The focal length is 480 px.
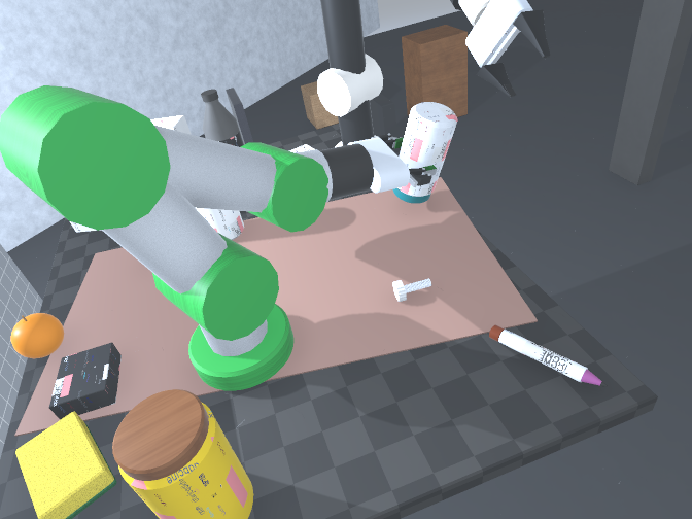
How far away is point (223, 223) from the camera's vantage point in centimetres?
81.9

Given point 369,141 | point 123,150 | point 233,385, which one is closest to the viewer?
point 123,150

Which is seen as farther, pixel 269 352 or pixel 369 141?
pixel 369 141

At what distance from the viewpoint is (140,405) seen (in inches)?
16.11

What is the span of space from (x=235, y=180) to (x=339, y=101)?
42.5 centimetres

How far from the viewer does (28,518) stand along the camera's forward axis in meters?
0.498

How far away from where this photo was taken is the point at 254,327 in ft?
1.820

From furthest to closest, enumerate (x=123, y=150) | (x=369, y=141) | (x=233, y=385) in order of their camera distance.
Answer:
1. (x=369, y=141)
2. (x=233, y=385)
3. (x=123, y=150)

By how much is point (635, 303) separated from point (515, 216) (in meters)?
0.657

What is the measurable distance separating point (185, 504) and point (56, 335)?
41.0cm

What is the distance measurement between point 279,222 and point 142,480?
34.6cm

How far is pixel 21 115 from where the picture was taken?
1.232 feet

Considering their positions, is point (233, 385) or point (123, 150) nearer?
point (123, 150)

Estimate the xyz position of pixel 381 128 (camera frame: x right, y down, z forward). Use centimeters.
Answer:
(20.6, -77.5, 282.5)

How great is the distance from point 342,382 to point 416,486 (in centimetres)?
15.0

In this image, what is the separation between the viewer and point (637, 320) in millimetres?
1658

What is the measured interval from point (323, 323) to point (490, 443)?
0.260 metres

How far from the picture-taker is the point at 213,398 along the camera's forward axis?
1.922 feet

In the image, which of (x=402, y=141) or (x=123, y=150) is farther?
(x=402, y=141)

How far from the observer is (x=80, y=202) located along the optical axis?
0.365 m

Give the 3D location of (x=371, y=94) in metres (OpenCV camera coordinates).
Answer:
(0.047, -0.312, 0.904)

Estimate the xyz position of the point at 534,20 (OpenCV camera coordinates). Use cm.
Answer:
(24.9, -31.6, 63.9)

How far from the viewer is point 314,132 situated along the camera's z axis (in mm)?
1168
